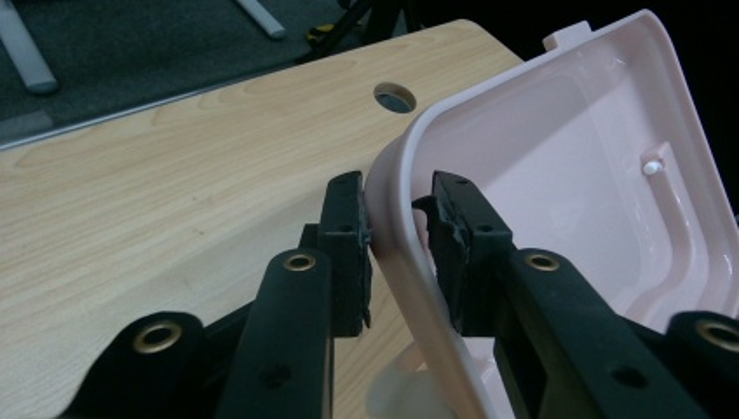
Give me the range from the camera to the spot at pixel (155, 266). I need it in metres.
0.249 m
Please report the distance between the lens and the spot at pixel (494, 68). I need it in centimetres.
50.4 cm
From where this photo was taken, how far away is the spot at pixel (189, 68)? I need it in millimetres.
1214 mm
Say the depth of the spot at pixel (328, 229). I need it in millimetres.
85 mm
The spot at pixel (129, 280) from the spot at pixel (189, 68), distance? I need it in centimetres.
117.6 cm
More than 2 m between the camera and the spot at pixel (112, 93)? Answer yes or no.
no
